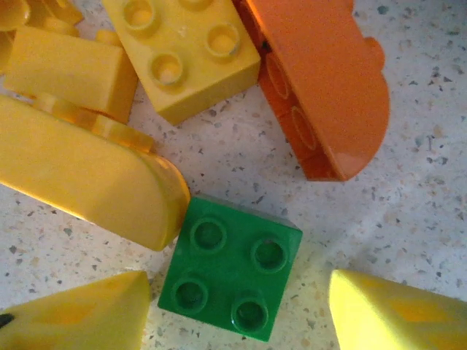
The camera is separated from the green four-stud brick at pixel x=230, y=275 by 7.4 cm.
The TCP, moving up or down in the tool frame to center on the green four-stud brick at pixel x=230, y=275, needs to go 1.6 cm up.
